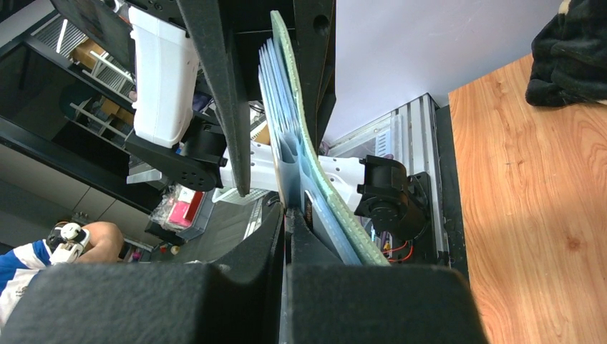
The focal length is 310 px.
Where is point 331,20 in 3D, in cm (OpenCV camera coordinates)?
(1.5, -7.4, 15.1)

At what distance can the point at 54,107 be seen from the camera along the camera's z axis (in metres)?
3.95

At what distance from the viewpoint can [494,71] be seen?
55.6 cm

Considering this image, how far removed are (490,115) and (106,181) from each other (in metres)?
4.13

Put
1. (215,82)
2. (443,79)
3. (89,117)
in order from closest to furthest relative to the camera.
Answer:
(215,82) → (443,79) → (89,117)

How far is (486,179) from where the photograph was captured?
45.5 cm

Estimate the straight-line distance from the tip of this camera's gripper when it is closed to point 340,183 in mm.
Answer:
263

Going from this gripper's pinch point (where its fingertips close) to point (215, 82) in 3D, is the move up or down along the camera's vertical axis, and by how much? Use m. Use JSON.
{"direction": "up", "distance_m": 0.063}

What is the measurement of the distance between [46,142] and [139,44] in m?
4.14

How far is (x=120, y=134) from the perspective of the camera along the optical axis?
13.921 ft

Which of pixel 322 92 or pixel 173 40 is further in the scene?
pixel 173 40

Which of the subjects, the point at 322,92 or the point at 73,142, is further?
the point at 73,142

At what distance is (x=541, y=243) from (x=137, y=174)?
0.77 meters

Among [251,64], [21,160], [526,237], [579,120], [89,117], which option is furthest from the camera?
[89,117]

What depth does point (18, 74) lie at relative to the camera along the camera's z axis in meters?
3.67

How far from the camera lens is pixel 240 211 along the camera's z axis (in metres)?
2.98

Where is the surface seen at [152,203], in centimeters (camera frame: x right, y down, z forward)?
(-191.8, 43.9, 398.1)

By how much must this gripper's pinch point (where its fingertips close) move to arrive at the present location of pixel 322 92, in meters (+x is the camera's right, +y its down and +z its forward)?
(0.017, -0.060, 0.013)

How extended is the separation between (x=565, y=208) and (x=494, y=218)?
77mm

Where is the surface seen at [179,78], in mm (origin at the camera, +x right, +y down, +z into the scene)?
(-122, -92, 309)

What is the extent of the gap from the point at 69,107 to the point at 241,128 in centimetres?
501.4

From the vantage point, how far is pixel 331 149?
2.667 feet

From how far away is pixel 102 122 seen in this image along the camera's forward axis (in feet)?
13.58

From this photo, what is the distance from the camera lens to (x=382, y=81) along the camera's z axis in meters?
0.66

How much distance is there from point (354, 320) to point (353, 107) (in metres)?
0.72

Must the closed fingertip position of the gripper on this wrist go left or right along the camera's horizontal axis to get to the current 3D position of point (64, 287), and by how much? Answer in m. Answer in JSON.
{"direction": "left", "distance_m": 0.019}

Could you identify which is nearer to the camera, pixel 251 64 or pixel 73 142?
pixel 251 64
